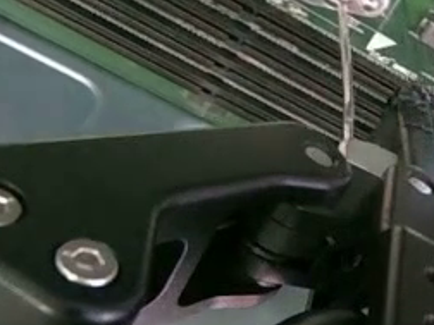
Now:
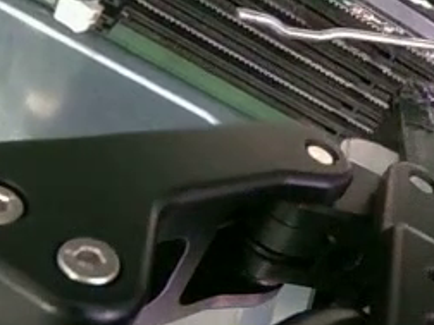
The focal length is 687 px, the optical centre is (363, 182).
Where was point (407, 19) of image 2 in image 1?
out of view
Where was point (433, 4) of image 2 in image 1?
out of view
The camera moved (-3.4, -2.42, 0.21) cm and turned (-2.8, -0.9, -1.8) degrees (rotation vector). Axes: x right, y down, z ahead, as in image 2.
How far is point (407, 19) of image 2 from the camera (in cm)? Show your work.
Match in image 1: out of view, so can't triangulate
Depth ≈ 18.9 cm
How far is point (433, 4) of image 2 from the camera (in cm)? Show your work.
Match in image 1: out of view, so can't triangulate
Depth ≈ 18.1 cm
